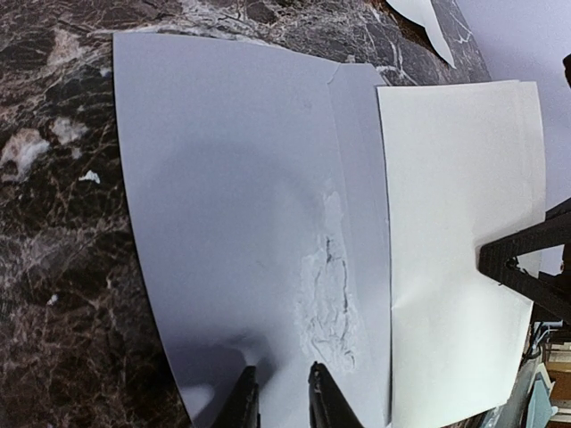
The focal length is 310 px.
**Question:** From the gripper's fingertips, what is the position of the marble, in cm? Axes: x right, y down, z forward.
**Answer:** (-5.6, -1.3, -2.6)

